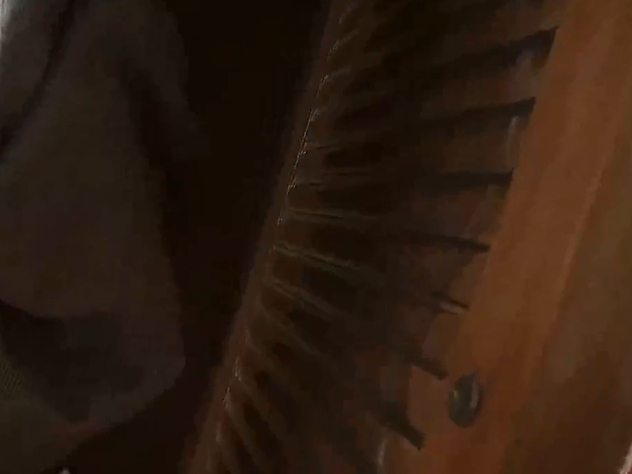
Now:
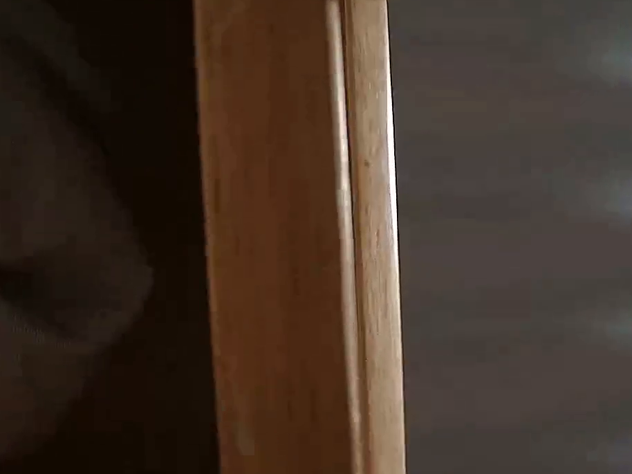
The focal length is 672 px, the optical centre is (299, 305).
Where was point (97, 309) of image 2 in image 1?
[108, 389]
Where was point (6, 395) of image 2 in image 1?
out of view
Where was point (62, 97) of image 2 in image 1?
[152, 139]
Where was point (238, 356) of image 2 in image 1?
moved
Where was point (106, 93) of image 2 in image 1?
[200, 137]
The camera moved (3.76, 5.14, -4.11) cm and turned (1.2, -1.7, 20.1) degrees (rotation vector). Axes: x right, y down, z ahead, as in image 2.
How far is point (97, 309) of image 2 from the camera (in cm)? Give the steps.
Same point in image 1: (108, 389)
Lens distortion: small
With the camera's turn undone = (108, 389) rotated by (-1.2, 1.7, -20.1) degrees = (171, 459)
Parallax in y = 459 - 309 = 150 px
Pixels from centre = 459 - 305 = 154 px
Depth = (focal length × move down - pixels from centre × move ahead) / parallax = (672 × 5.14 - 154 × (-4.11)) / 150 = (3454.08 - (-632.94)) / 150 = 4087.02 / 150 = 27.2 cm
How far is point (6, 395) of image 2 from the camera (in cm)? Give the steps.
Same point in image 1: out of view, so can't triangulate
Estimated depth ≈ 26.1 cm
